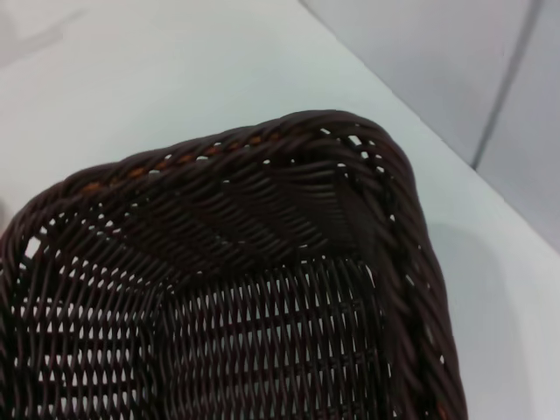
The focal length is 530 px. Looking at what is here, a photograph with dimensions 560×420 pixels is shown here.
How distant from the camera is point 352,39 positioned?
410 millimetres

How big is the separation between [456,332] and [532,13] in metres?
0.181

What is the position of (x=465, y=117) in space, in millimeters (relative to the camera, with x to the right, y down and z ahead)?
(114, -59, 339)

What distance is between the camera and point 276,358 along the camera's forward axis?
0.999 ft

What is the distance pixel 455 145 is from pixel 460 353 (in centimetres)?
14.1

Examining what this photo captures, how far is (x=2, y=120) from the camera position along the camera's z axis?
42.4cm

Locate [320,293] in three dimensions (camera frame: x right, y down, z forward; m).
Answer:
(0.021, 0.049, 0.318)

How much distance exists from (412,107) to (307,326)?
0.184 m

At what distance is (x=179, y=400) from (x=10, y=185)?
212 millimetres

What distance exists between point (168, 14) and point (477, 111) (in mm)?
277

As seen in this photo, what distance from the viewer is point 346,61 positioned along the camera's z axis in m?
0.419

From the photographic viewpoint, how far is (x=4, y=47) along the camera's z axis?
45.9 centimetres

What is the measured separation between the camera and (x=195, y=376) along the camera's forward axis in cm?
30.8

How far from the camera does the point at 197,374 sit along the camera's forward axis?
1.012 feet

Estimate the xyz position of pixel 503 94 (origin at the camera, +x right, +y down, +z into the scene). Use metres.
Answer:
(0.121, -0.064, 0.296)

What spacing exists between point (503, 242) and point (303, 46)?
0.216 metres

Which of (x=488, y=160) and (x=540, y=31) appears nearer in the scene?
(x=540, y=31)

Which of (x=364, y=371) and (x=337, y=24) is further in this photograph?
(x=337, y=24)

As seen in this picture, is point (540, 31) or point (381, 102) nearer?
point (540, 31)

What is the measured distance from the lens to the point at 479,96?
12.46 inches

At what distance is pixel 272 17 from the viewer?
1.465 feet
